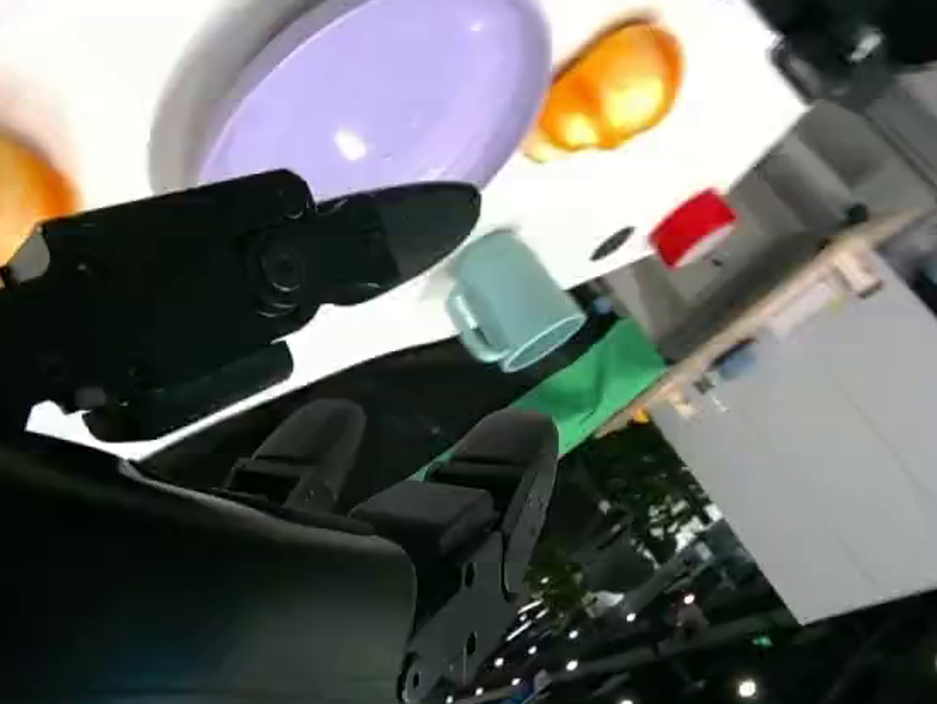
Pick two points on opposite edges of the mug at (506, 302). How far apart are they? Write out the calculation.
True span ~ 8.9 cm
Edges: (462, 340), (545, 270)
Span in pixels = sqrt((545 - 462)**2 + (340 - 270)**2) = 109 px
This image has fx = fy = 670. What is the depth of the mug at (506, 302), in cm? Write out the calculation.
Depth = focal length * true span / span in pixels = 670 * 8.9 / 109 = 54.7 cm
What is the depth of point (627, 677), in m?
4.63
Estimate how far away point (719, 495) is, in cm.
279.2
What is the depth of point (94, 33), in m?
0.21
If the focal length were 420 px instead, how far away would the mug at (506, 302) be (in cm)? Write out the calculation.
Depth = focal length * true span / span in pixels = 420 * 8.9 / 109 = 34.3 cm
